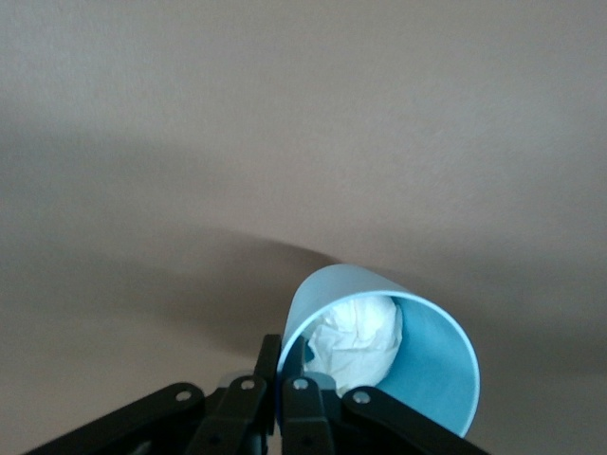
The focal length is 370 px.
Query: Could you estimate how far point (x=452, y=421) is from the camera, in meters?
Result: Around 0.144 m
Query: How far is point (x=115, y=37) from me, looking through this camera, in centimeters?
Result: Around 19.6 cm
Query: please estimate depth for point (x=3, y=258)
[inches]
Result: Around 8.4 in
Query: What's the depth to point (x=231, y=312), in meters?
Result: Around 0.231 m
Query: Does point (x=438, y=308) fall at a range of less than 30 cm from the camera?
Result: Yep
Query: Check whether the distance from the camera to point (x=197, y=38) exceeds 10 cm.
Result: Yep
